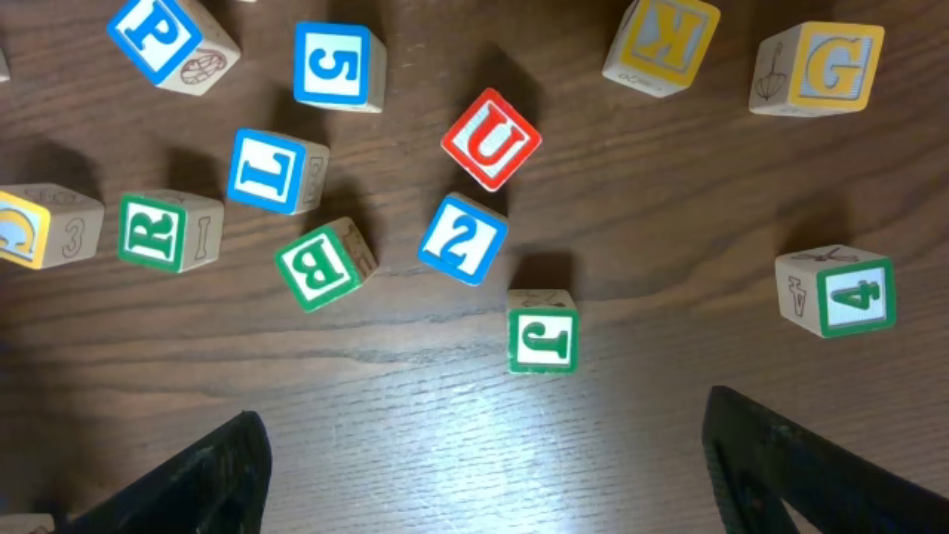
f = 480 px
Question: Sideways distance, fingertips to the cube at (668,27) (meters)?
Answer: About 0.074 m to the right, I think.

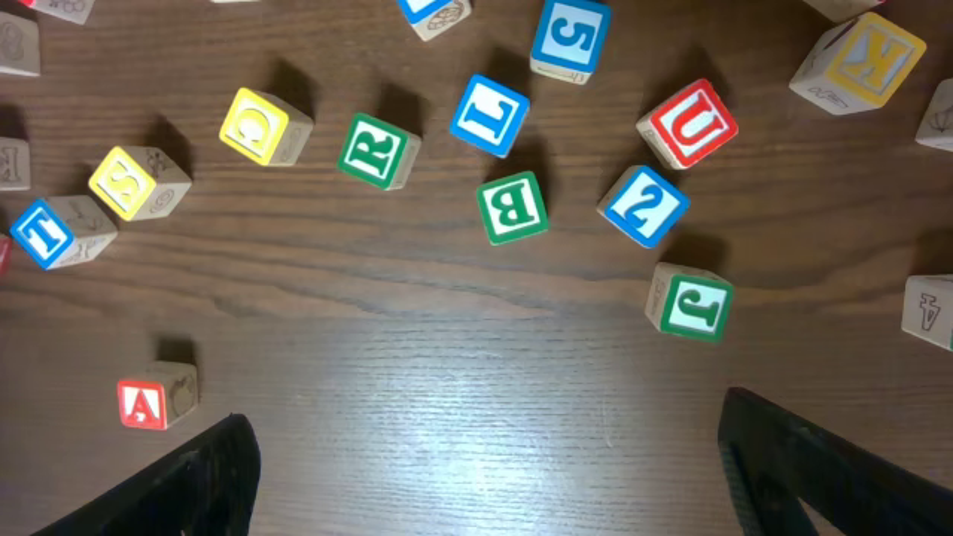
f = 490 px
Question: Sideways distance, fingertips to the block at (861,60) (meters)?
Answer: About 0.167 m to the right, I think.

